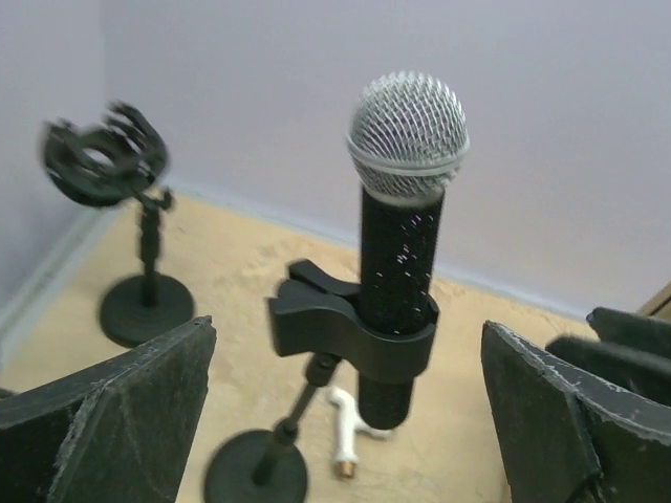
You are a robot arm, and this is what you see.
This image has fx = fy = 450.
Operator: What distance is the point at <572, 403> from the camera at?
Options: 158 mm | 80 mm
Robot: 80 mm
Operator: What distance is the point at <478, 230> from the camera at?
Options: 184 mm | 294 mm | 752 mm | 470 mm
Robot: 752 mm
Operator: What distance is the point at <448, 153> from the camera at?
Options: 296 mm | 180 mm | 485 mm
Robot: 180 mm
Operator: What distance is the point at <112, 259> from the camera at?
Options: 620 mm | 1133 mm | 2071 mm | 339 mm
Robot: 620 mm
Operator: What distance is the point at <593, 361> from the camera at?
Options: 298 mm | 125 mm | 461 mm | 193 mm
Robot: 193 mm
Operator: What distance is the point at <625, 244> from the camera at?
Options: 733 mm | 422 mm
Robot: 733 mm
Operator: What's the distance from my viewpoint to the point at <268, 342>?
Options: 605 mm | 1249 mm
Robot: 605 mm
